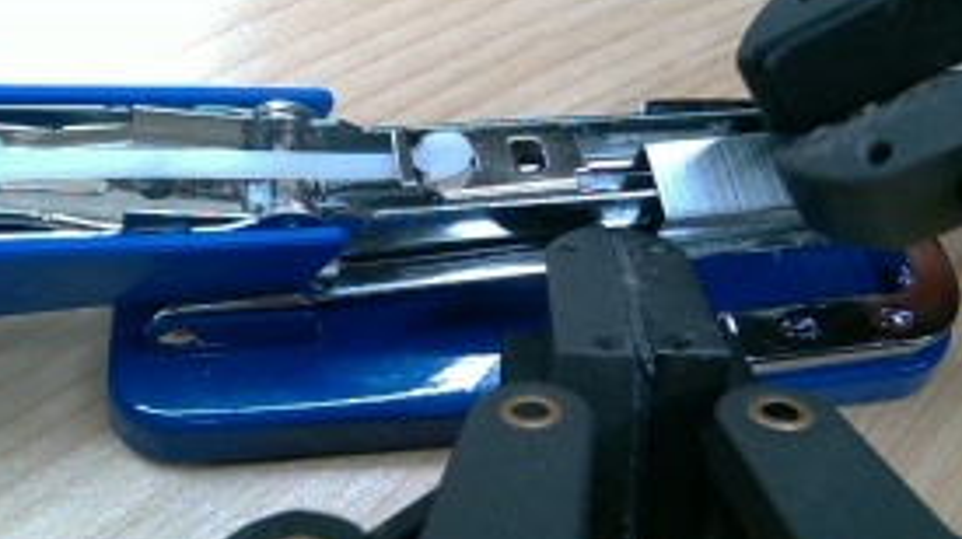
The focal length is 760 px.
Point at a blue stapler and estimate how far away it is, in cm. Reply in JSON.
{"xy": [302, 246], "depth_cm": 8.7}
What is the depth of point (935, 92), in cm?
8.4
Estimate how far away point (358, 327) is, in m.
0.105
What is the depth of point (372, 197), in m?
0.095
